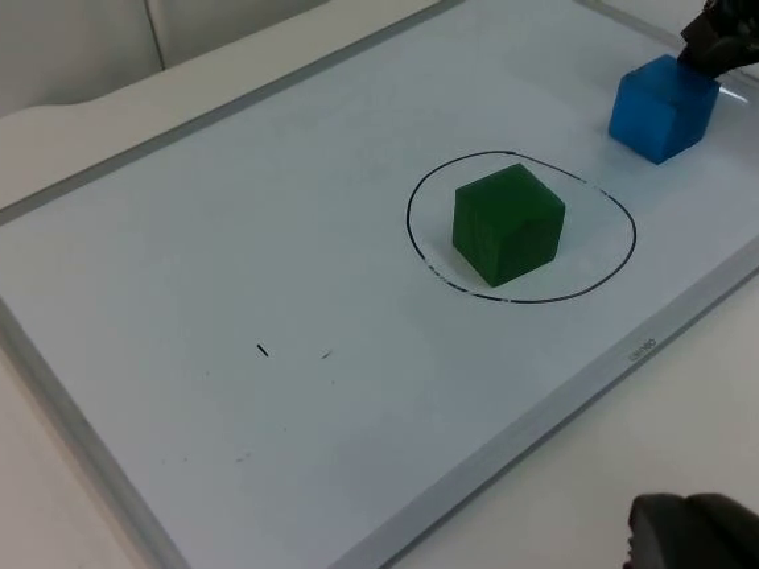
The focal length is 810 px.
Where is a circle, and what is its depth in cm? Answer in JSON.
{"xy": [599, 236], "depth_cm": 55.5}
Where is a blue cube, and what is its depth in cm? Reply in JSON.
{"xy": [664, 108], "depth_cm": 57.5}
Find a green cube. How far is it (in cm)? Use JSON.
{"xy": [508, 217], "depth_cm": 49.7}
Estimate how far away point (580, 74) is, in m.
0.68
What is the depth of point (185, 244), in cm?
56.9
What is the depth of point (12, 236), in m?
0.58
